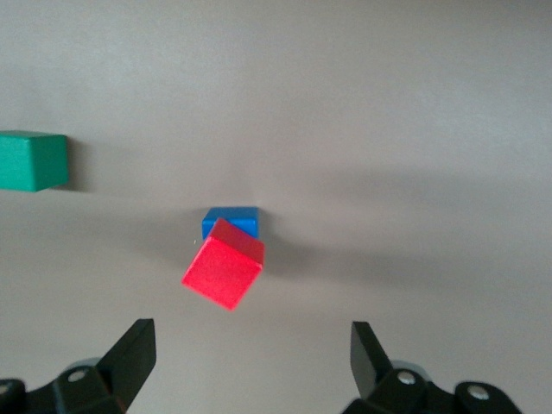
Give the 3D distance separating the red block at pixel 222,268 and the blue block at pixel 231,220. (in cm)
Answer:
They're about 5.3 cm apart.
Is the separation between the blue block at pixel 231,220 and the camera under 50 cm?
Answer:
Yep
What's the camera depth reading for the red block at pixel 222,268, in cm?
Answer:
I'd estimate 27.1 cm.
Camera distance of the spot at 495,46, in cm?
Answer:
The depth is 30.8 cm.
